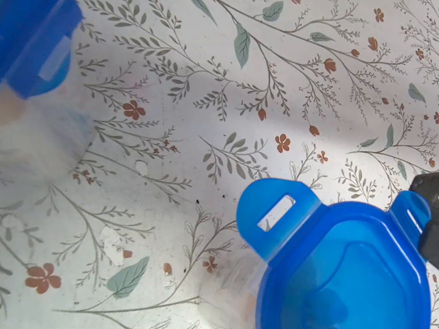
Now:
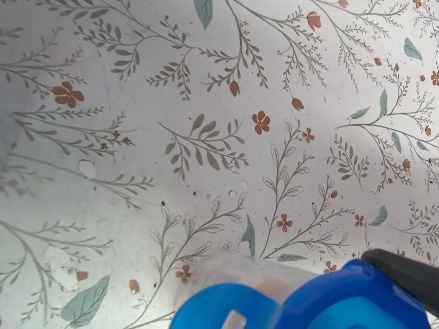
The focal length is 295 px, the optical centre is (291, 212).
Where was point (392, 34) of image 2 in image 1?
[398, 79]
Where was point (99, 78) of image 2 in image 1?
[158, 99]
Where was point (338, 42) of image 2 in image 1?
[350, 83]
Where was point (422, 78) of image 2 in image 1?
[426, 117]
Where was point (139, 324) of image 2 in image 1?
[169, 303]
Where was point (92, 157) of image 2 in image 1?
[146, 159]
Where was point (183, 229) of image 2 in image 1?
[212, 225]
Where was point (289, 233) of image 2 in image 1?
hidden
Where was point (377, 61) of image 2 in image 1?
[385, 100]
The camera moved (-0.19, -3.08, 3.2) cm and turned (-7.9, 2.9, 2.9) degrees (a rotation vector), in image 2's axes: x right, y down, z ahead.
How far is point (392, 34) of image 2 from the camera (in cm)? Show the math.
Match in image 1: (398, 79)
Lens distortion: small, but non-square pixels can throw off triangulation
Estimated depth ≈ 29.8 cm
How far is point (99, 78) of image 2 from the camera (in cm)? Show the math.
Match in image 1: (158, 99)
Lens distortion: small, but non-square pixels can throw off triangulation
Estimated depth ≈ 18.4 cm
